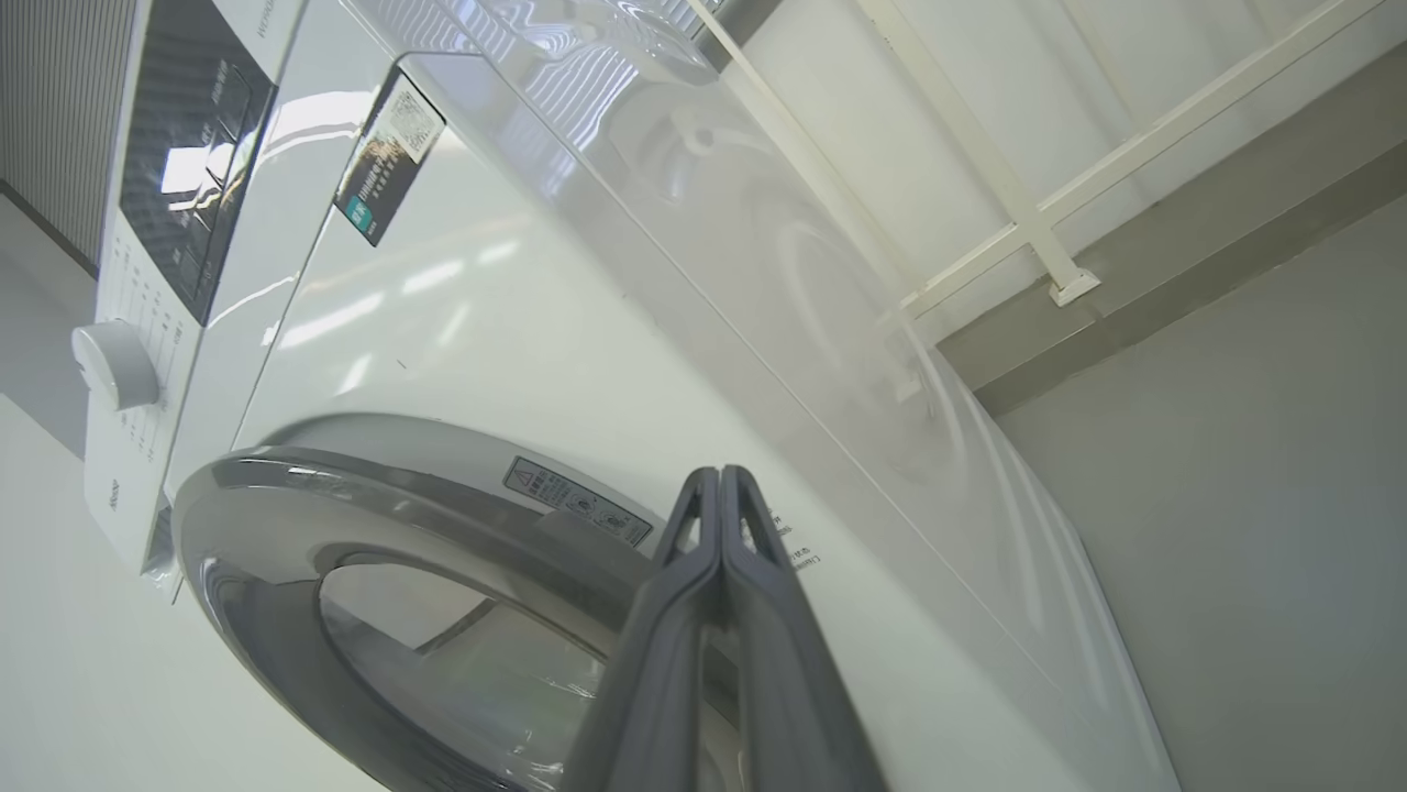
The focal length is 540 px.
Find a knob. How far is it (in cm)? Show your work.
Position in the image: (113, 366)
Opposite edges: (98, 323), (133, 407)
Span in pixels = √((133 - 98)² + (407 - 323)²) = 91 px
Physical span ≈ 4.9 cm
Distance = focal length × physical span / span in pixels = 540 × 4.9 / 91 = 29.1 cm
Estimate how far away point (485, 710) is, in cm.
45.6
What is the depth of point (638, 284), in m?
0.191
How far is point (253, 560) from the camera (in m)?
0.286
